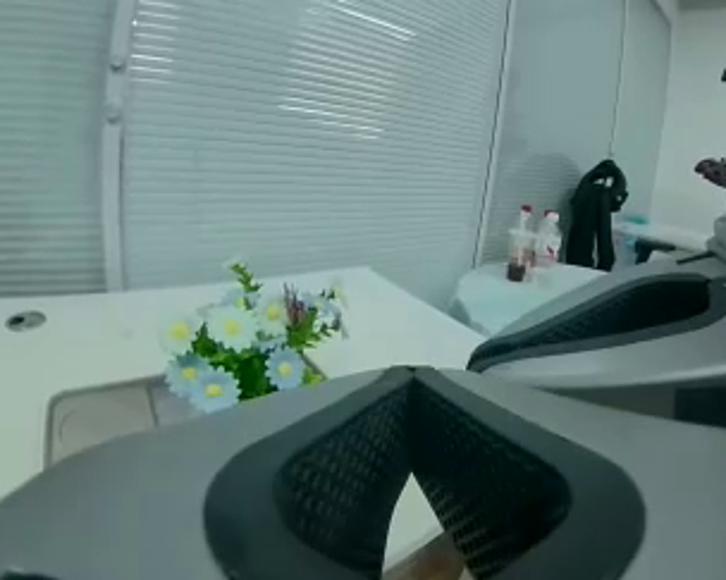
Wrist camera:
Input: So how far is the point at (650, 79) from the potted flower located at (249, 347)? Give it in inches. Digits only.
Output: 114.0
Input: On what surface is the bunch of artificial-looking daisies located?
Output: A white table
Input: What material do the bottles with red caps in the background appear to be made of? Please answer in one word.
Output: Plastic
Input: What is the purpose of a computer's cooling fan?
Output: A cooling fan moves air through the computer to carry heat away from its components.
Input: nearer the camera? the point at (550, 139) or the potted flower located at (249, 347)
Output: potted flower located at (249, 347)
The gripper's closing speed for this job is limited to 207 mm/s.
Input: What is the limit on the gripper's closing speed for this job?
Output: 207 mm/s
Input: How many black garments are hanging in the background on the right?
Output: One
